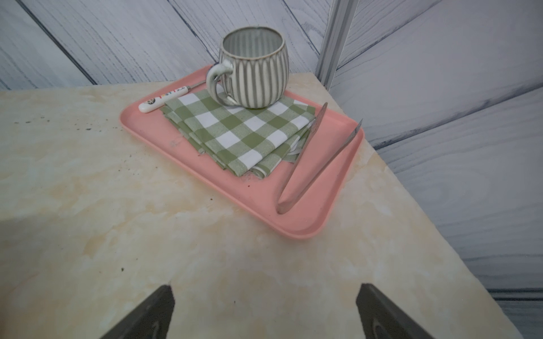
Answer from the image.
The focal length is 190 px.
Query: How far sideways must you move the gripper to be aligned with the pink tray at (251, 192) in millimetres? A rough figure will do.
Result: 19mm left
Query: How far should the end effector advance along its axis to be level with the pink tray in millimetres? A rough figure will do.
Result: 114mm
